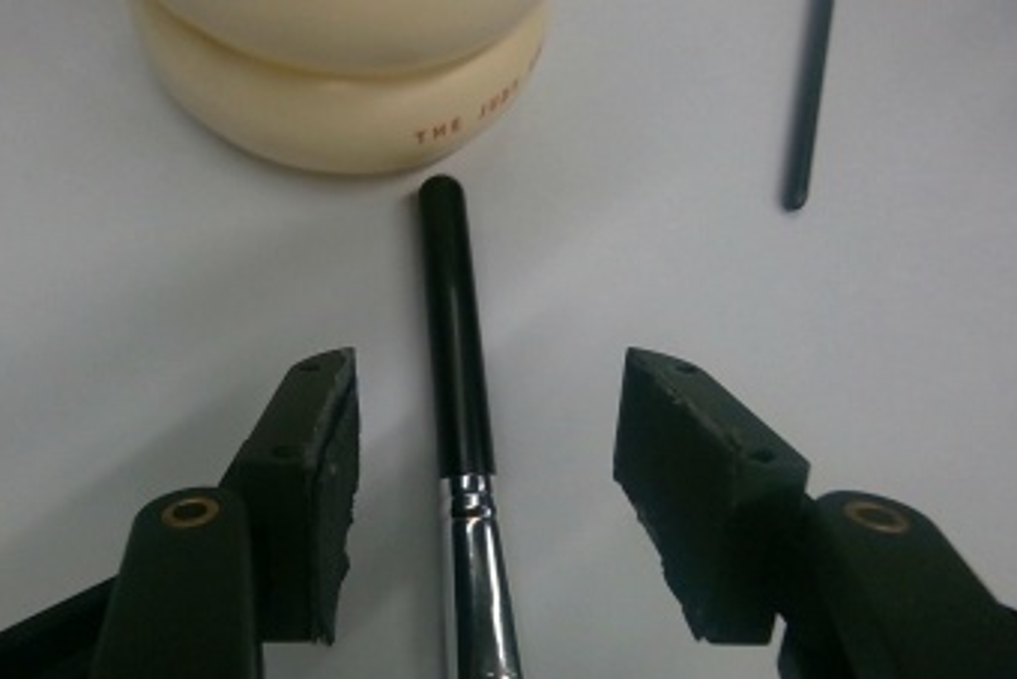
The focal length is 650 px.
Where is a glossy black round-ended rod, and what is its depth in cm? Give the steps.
Location: (468, 456)
Opposite edges: (428, 328), (476, 324)
Size in the image = sqrt((476 - 428)^2 + (328 - 324)^2) = 48 px
Actual size: about 1.1 cm
Distance from the camera = focal length * actual size / size in the image = 650 * 1.1 / 48 = 14.9 cm
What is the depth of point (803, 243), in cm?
17.6
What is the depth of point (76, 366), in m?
0.139
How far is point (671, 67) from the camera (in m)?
0.192
